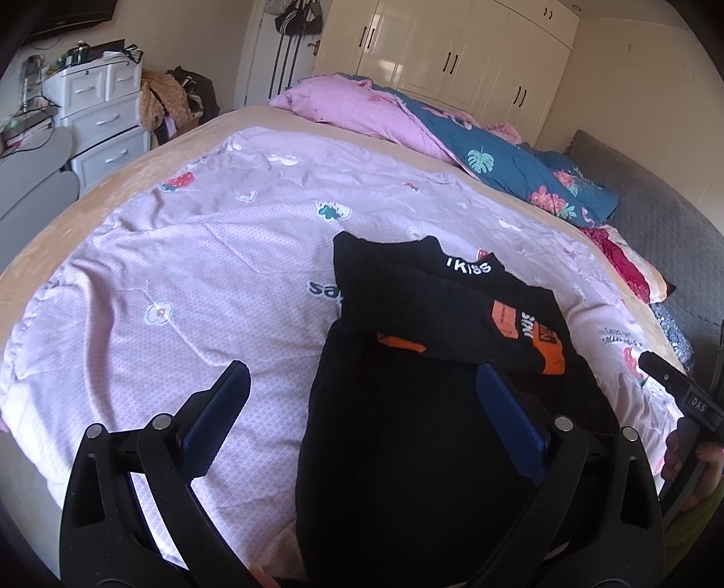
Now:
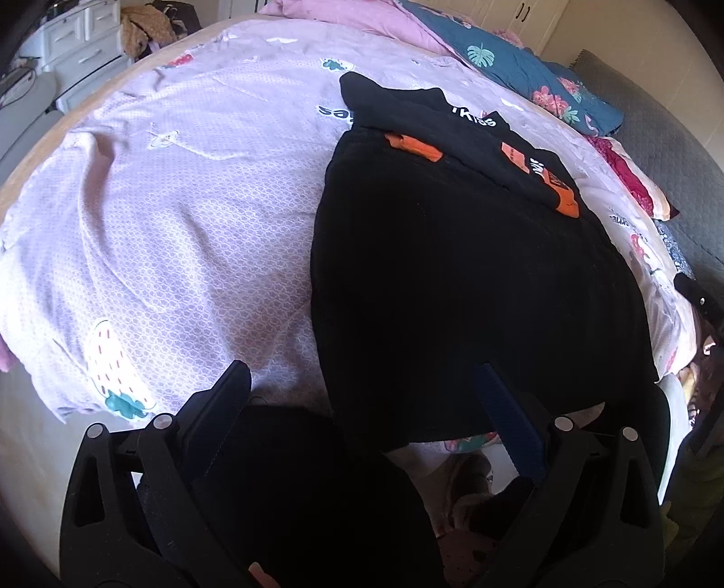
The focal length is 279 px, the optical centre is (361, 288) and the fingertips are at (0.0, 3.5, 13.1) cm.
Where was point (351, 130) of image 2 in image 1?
[340, 320]
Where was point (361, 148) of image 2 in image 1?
[347, 356]
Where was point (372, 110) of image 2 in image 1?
[361, 293]
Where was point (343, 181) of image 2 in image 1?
[328, 405]
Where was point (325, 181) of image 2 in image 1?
[309, 407]
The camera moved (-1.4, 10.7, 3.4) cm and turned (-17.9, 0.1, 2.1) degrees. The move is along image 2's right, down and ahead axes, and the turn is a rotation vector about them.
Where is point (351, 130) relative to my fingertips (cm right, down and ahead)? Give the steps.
Match in image 1: (340, 320)
Lens distortion: too large to triangulate
Depth by eye ≈ 23.9 cm
Right of the camera ≈ -1.0 cm
Down from the camera ≈ -15.3 cm
From the fingertips = (right, down, depth) - fingertips = (-1.0, -15.3, 23.9) - (0.0, 3.5, 13.1) = (-1.0, -18.8, 10.8) cm
Between the fingers? no
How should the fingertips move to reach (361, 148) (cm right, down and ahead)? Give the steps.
Match in image 1: (347, 356)
Lens distortion: too large to triangulate
Depth by eye ≈ 21.4 cm
Right of the camera ≈ 0.0 cm
Down from the camera ≈ -11.8 cm
From the fingertips = (right, down, depth) - fingertips = (0.0, -11.8, 21.4) - (0.0, 3.5, 13.1) = (0.0, -15.3, 8.3) cm
Between the fingers? no
